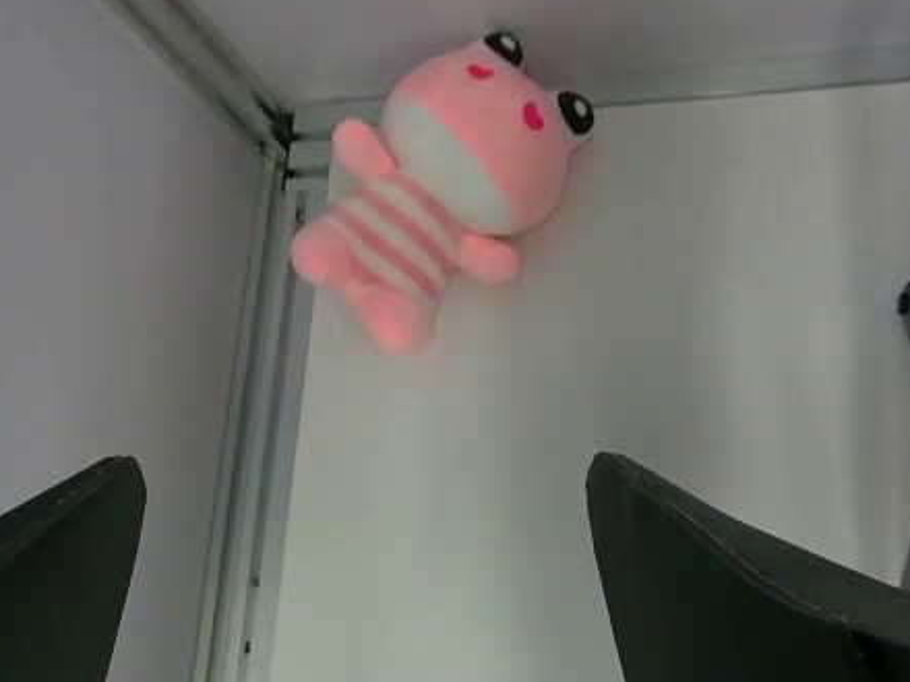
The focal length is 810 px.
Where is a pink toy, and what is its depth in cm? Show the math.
Position in the image: (462, 166)
Endpoints: (341, 294), (535, 82)
Size in pixels = sqrt((535 - 341)^2 + (294 - 82)^2) = 287 px
Real size ≈ 16.5 cm
Distance = focal length * real size / size in pixels = 810 * 16.5 / 287 = 46.6 cm
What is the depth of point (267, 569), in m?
0.529
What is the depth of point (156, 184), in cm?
50.9
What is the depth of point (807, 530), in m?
0.414
